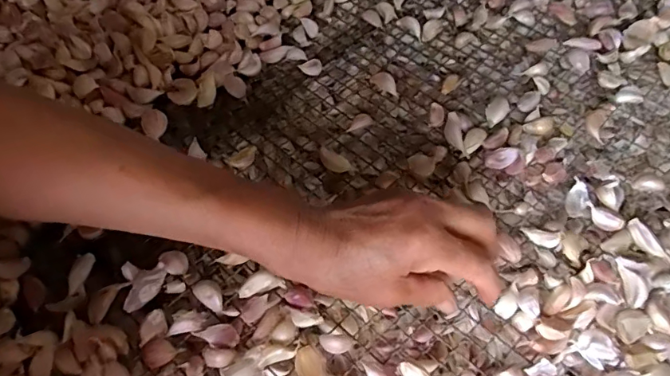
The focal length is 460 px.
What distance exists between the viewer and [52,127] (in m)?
0.243

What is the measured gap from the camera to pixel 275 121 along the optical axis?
1.422 feet

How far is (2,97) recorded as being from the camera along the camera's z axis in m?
0.232

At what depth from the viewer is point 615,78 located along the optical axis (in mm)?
416

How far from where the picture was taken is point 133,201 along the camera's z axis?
257 mm

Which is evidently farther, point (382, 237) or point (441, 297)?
point (441, 297)

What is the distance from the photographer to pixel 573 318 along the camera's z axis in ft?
1.027

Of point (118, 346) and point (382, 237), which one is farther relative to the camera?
point (118, 346)

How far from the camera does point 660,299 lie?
31.4 cm

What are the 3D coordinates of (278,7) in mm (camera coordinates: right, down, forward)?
(-60, -192, 491)

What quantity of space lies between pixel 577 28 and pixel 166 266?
1.452ft

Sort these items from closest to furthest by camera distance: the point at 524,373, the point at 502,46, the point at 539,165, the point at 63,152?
the point at 63,152, the point at 524,373, the point at 539,165, the point at 502,46

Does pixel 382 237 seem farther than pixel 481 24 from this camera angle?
No

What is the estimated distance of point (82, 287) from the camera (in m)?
0.330

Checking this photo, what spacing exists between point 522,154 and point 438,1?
21.5 cm

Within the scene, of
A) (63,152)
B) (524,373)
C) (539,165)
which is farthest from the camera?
(539,165)

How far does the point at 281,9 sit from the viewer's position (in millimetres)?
487

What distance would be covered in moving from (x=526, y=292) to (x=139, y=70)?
14.68 inches

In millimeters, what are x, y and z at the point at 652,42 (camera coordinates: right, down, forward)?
(300, -138, 438)

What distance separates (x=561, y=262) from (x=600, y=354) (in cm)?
6.8

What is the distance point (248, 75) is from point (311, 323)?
244mm

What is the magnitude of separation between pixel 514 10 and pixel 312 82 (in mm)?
215

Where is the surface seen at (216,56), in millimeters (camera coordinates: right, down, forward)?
(-114, -126, 446)
